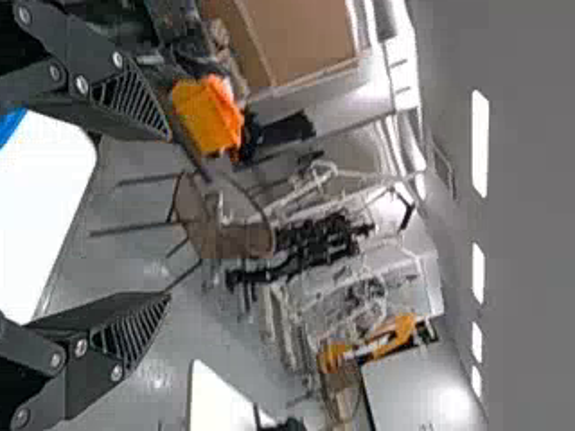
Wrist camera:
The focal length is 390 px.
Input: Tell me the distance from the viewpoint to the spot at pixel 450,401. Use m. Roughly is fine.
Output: 9.0
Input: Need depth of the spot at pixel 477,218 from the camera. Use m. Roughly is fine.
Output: 4.7
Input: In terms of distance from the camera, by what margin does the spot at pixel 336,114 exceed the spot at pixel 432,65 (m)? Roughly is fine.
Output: 1.0
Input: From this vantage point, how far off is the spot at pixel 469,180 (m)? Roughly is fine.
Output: 4.5
